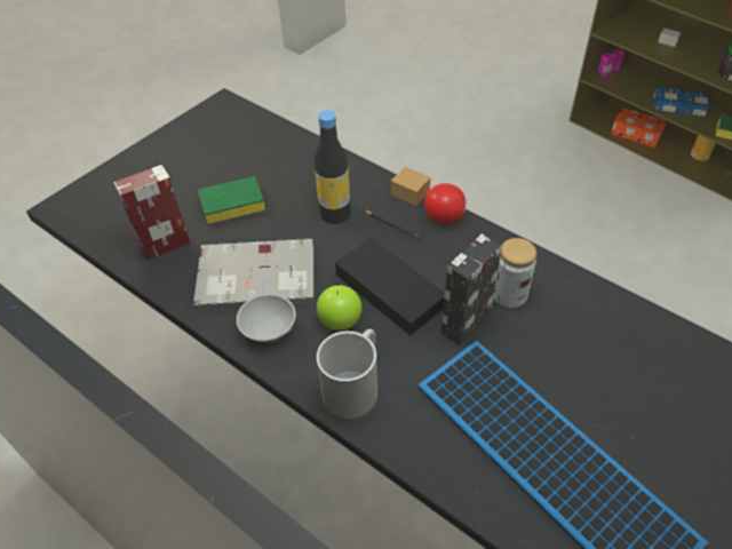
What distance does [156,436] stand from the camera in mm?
390

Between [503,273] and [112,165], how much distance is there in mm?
857

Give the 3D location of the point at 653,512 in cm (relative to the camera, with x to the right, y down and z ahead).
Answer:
(39.2, 32.5, 91.0)

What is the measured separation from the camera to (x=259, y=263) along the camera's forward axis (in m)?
1.234

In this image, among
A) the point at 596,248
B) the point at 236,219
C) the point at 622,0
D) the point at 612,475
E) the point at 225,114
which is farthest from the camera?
the point at 622,0

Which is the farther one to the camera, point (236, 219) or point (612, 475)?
point (236, 219)

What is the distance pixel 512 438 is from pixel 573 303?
11.78 inches

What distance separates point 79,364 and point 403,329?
2.494 ft

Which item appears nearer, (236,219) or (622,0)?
(236,219)

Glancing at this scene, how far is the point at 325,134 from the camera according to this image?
1.175 meters

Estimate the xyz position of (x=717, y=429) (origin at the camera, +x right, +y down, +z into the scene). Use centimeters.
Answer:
(53.2, 23.5, 100.6)

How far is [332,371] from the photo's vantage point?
1.072m

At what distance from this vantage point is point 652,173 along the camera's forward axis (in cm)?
244.5

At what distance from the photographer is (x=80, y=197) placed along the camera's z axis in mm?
1386

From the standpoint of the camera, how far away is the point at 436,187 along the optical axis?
1.278 metres

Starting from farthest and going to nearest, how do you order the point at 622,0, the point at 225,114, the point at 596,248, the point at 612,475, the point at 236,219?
the point at 622,0 → the point at 596,248 → the point at 225,114 → the point at 236,219 → the point at 612,475

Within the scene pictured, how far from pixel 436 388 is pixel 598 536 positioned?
309mm

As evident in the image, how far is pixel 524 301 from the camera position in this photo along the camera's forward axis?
3.818 ft

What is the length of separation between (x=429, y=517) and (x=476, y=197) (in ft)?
3.805

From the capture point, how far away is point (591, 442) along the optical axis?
3.232 feet

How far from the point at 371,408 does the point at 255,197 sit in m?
0.505

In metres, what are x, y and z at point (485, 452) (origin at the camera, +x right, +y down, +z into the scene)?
(0.175, 0.260, 0.987)

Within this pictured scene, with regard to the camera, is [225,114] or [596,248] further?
[596,248]
